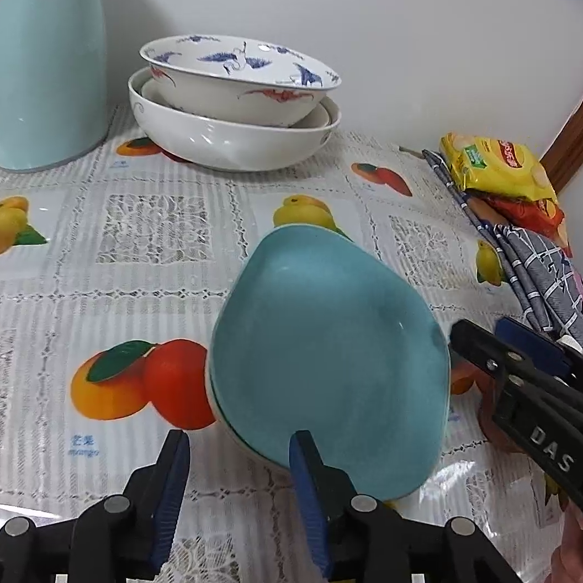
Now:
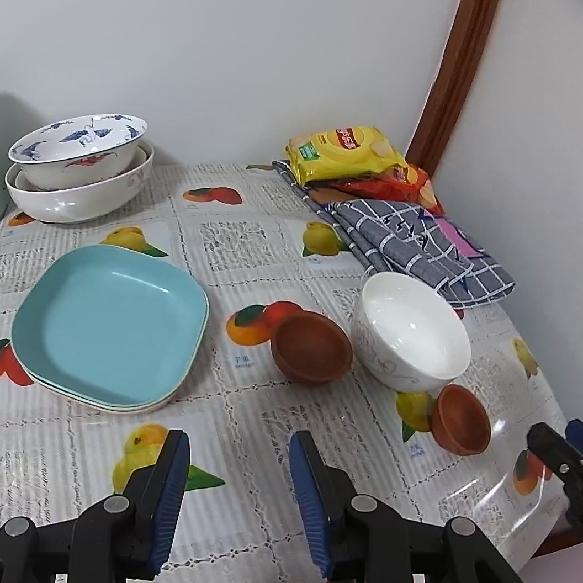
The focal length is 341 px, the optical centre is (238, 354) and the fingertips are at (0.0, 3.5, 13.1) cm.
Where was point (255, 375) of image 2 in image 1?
[461, 433]
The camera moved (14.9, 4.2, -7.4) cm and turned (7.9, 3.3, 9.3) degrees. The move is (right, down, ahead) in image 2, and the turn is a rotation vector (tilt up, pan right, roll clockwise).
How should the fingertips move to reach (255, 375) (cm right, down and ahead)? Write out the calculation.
Same point in image 1: (461, 433)
Lens distortion: too large to triangulate
Depth ≈ 28.1 cm
Right of the camera = (x - centre x) · depth / focal length = (255 - 238) · 28.1 / 341 = 1.4 cm
Down from the camera = (y - centre y) · depth / focal length = (375 - 354) · 28.1 / 341 = 1.7 cm
Offset = (right, down, depth) - fingertips = (1.4, 1.7, 28.1) - (0.0, 3.5, 13.1) = (1.4, -1.8, 15.0) cm
Between the fingers? no
